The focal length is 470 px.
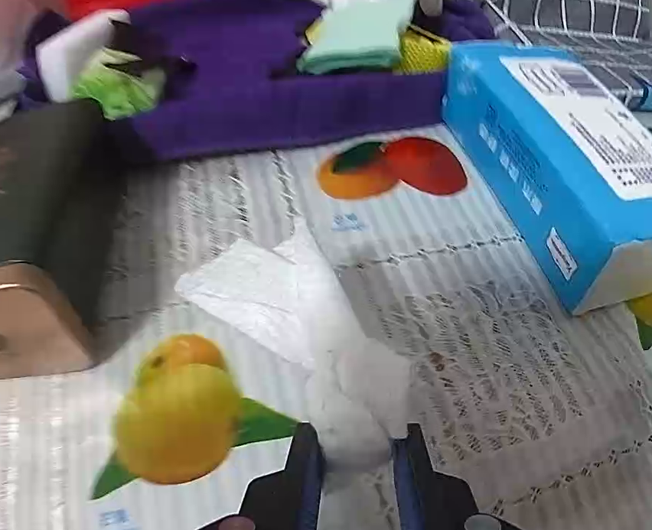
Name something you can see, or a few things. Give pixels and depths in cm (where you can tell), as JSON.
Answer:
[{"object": "blue tissue pack", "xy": [578, 178], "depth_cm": 17.3}, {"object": "crumpled white tissue", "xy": [288, 300]}]

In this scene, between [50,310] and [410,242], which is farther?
[410,242]

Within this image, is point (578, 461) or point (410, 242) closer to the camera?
point (578, 461)

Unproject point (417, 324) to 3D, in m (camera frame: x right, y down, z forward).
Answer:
(0.039, 0.025, 0.195)

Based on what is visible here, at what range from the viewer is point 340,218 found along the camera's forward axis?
23.4 centimetres

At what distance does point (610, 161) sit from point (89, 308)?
236 mm

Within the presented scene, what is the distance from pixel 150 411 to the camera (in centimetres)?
17.1

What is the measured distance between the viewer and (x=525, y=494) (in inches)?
5.80

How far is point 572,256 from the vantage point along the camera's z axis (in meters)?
0.183

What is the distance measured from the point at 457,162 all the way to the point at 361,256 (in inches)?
3.66

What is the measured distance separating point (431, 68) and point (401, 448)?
24.1 centimetres

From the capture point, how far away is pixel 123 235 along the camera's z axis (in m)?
0.230

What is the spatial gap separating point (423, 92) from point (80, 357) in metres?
0.231

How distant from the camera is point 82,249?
0.181 meters

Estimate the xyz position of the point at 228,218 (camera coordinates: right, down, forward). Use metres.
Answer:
(-0.049, -0.024, 0.234)

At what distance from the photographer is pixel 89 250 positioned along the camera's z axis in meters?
0.190

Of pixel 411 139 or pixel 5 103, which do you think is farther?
pixel 5 103

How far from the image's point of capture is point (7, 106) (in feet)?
1.084
